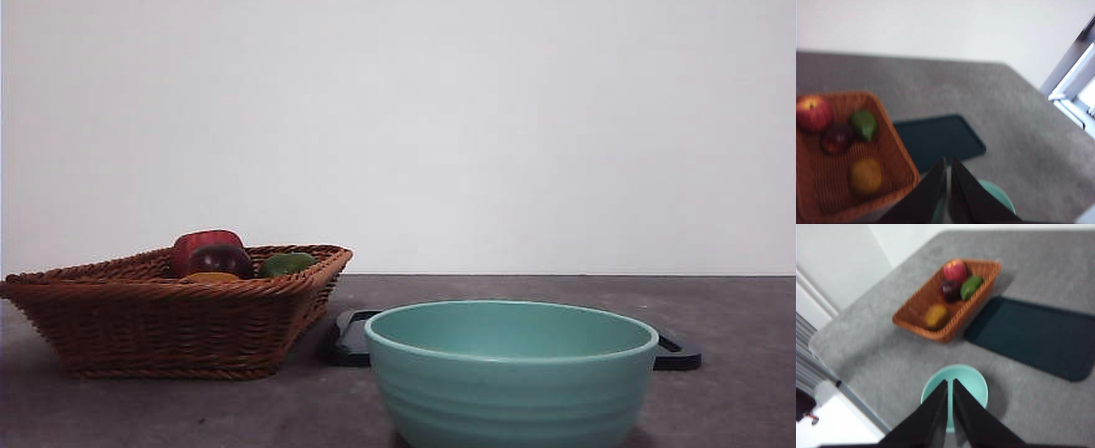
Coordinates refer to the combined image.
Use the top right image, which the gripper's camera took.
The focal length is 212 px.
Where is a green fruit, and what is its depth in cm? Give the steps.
Position in the image: (863, 124)
Edge pixels: (856, 111), (873, 138)
Size in the image = √((873 - 856)² + (138 - 111)²) = 32 px
Physical size ≈ 7.2 cm
Distance from the camera = focal length × physical size / size in the image = 212 × 7.2 / 32 = 47.7 cm
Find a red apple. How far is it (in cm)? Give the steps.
Position in the image: (813, 114)
Edge pixels: (814, 95), (814, 132)
Size in the image = 132 - 95 = 37 px
Physical size ≈ 7.5 cm
Distance from the camera = focal length × physical size / size in the image = 212 × 7.5 / 37 = 43.0 cm
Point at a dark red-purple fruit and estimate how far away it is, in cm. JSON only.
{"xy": [836, 138], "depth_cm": 40.1}
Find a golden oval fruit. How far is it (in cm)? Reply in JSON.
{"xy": [864, 175], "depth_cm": 37.1}
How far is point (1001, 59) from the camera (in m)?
1.234
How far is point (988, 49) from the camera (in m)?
1.110
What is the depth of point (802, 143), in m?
0.407
